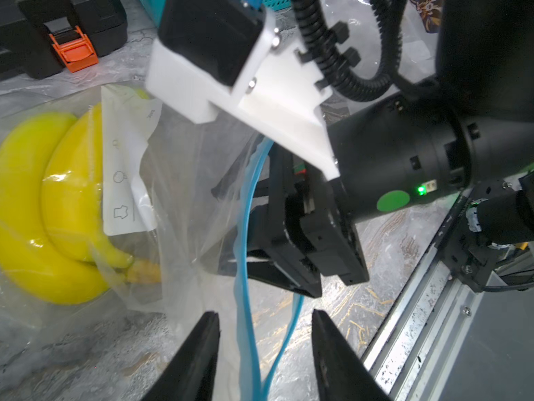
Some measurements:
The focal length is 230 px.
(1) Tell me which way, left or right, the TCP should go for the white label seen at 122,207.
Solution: left
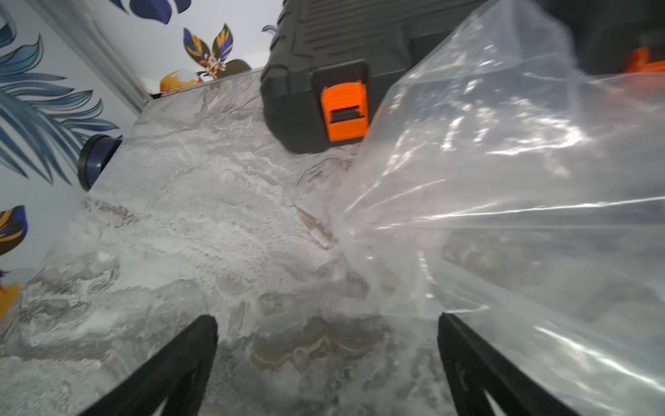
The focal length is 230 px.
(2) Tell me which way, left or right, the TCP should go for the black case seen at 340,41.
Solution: right
